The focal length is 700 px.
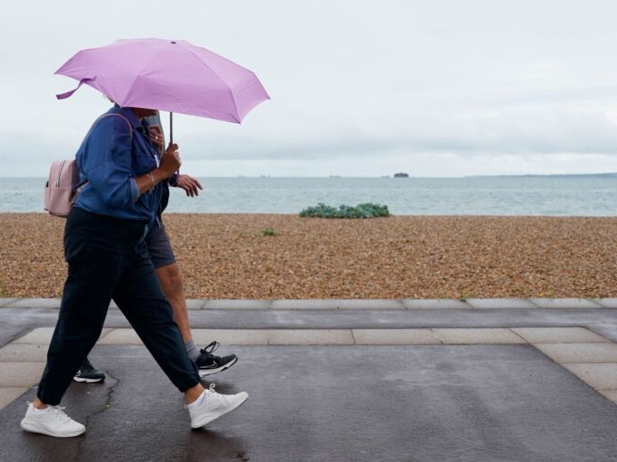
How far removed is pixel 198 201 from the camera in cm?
6158

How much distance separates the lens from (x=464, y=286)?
868 centimetres

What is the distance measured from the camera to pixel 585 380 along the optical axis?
4629 mm

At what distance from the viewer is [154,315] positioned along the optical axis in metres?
3.77

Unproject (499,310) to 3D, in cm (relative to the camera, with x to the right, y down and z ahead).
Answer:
(190, 80, 698)

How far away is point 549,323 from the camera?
6363 millimetres

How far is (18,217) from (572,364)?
20.4m

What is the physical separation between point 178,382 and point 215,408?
0.25 metres

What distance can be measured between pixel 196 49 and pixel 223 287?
5090 millimetres

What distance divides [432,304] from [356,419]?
3.56m

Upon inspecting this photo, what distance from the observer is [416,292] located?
8365 millimetres

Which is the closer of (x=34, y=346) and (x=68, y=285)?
(x=68, y=285)

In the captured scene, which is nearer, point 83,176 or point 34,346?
point 83,176

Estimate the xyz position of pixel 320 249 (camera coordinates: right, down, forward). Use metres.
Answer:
(0.21, 0.33, 12.31)

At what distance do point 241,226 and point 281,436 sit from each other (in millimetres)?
14152

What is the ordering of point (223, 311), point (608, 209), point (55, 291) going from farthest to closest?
point (608, 209), point (55, 291), point (223, 311)

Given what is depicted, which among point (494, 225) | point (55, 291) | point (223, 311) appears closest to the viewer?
point (223, 311)

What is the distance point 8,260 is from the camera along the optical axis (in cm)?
1103

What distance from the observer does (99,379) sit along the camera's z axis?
15.0 feet

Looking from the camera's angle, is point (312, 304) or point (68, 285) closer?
point (68, 285)

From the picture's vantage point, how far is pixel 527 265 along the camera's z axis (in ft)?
34.2

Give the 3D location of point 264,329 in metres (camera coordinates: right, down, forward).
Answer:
(-0.39, 0.86, 6.13)

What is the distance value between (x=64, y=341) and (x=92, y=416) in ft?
1.94
